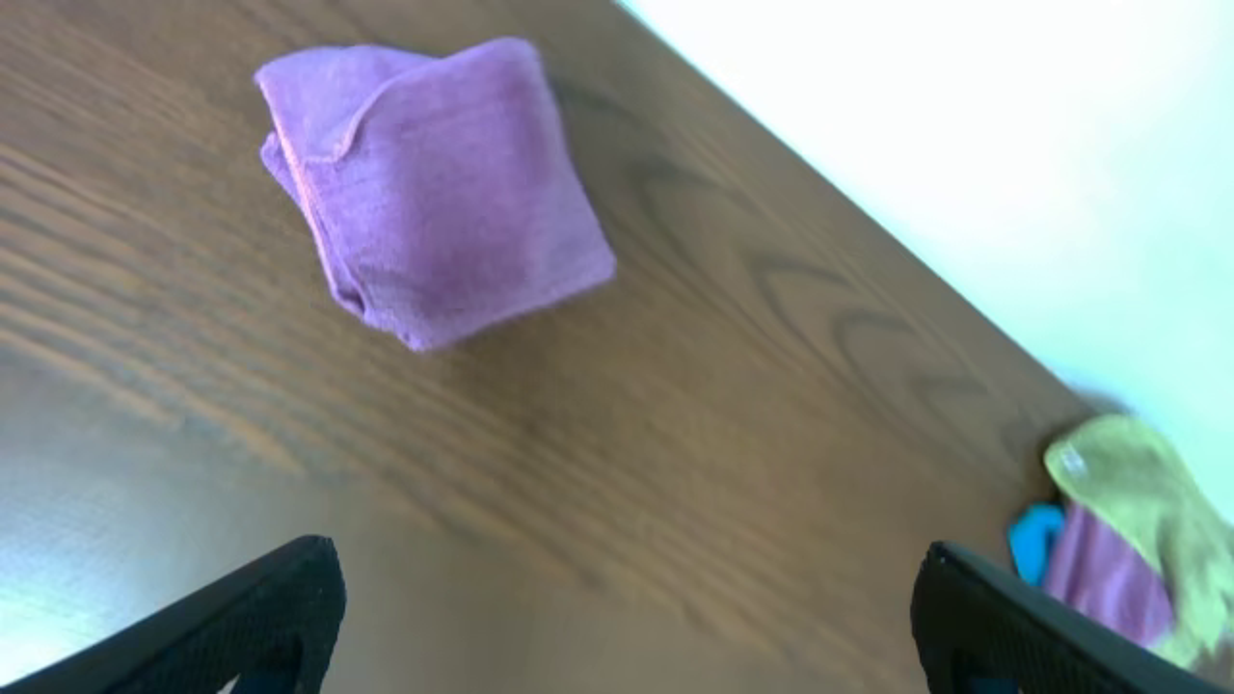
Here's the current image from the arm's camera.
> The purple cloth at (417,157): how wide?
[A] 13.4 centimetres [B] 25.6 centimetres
A
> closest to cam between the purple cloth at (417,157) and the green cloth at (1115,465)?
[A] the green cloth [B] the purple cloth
B
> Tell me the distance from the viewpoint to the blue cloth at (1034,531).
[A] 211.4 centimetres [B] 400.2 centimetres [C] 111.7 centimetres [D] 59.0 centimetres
D
